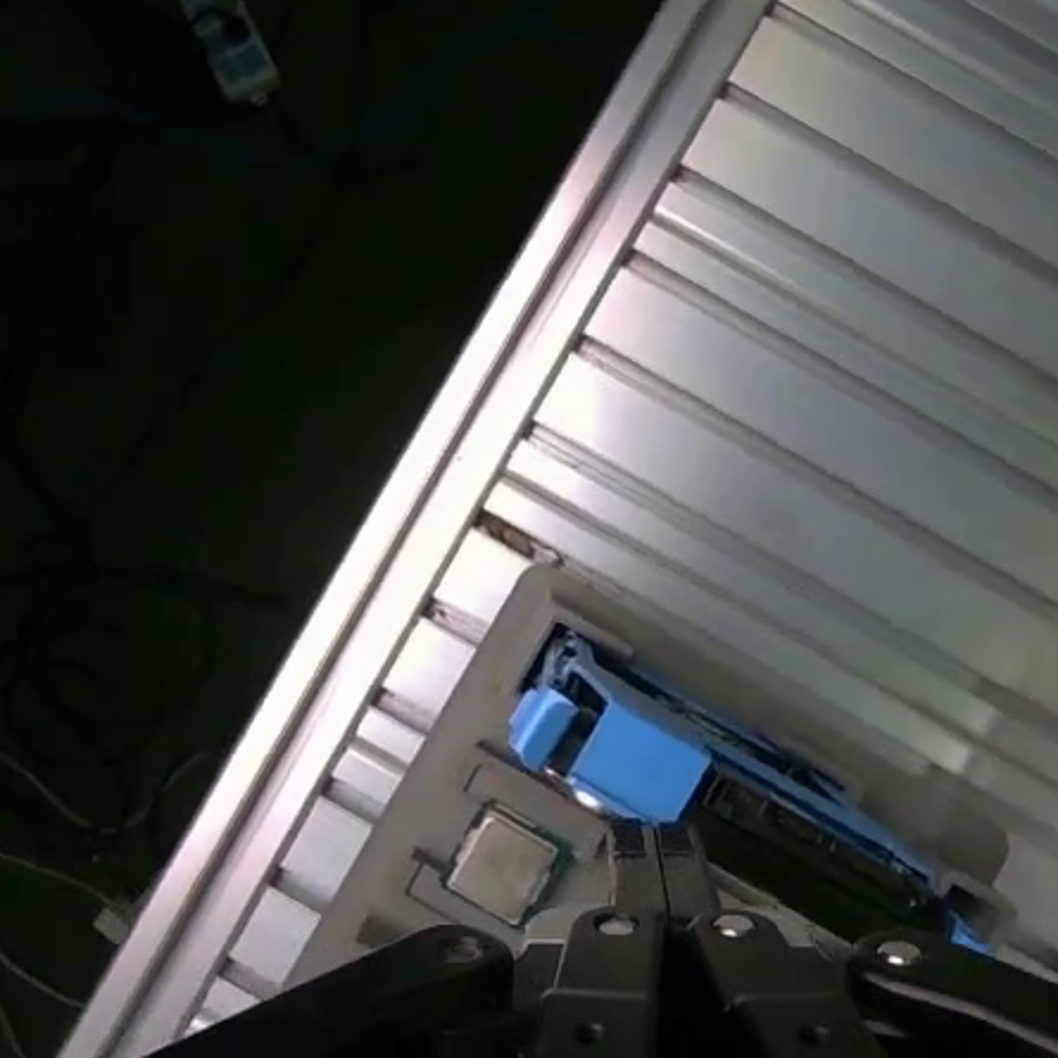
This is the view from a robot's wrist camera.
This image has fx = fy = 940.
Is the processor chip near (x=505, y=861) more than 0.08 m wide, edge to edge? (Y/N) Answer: N
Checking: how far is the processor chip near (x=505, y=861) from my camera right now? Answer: 0.343 m
